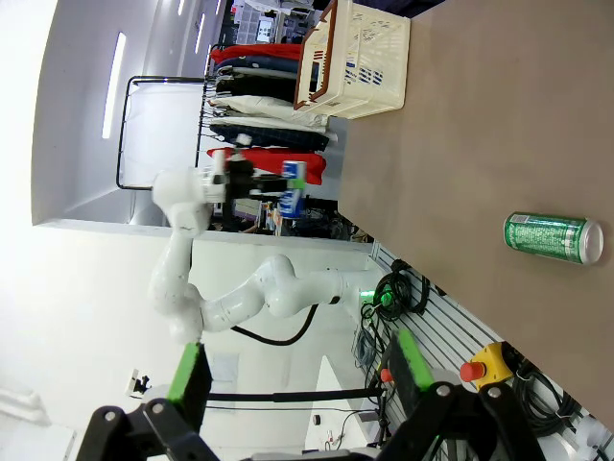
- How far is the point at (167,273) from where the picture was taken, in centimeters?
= 82.9
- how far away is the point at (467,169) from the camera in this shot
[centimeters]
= 55.3
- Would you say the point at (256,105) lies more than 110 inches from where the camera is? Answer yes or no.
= no
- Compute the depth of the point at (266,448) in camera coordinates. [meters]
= 2.323
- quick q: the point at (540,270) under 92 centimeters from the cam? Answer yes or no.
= yes
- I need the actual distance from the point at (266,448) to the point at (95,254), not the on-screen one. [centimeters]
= 187.3
